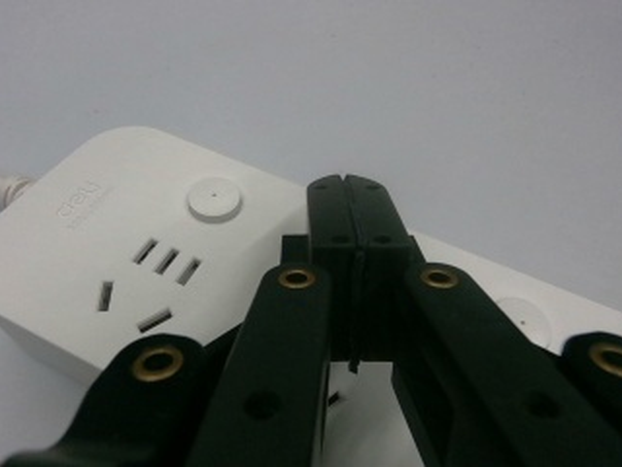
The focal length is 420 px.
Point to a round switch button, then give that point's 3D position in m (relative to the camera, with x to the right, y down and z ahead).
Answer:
[214, 201], at (-0.026, -0.009, 0.114)

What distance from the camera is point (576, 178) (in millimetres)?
184

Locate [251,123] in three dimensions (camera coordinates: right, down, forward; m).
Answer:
(-0.026, -0.049, 0.189)

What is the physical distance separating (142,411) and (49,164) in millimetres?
148

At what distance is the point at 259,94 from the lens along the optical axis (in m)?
0.20

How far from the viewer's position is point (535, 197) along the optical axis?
0.572 ft

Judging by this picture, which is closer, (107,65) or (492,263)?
(492,263)

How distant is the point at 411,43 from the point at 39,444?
0.803ft

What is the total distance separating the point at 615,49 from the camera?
0.25 m

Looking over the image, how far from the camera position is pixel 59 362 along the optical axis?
0.345 feet

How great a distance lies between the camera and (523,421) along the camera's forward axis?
48 millimetres

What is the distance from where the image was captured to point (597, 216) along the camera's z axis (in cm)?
17.0

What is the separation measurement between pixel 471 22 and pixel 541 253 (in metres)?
0.17

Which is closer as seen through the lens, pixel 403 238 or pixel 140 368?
pixel 140 368

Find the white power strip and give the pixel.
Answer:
(127, 263)

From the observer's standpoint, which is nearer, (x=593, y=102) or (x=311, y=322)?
(x=311, y=322)

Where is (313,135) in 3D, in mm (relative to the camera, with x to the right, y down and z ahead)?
(1, -43, 187)

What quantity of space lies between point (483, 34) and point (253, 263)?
8.98 inches

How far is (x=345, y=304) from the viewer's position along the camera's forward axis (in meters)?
0.08
